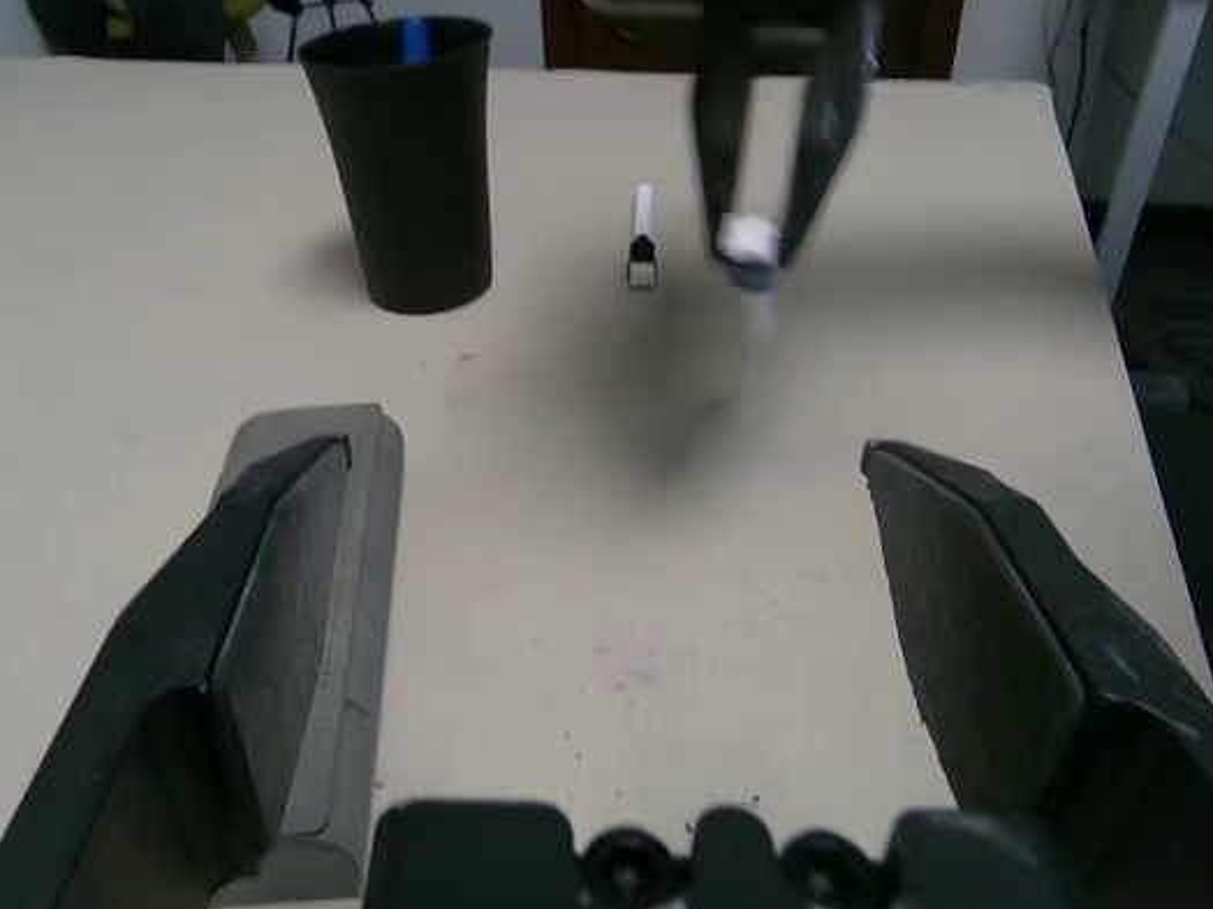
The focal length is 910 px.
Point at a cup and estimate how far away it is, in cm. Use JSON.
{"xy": [397, 151], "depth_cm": 36.8}
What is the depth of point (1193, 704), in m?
0.07
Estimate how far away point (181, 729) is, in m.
0.07
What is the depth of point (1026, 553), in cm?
8.5
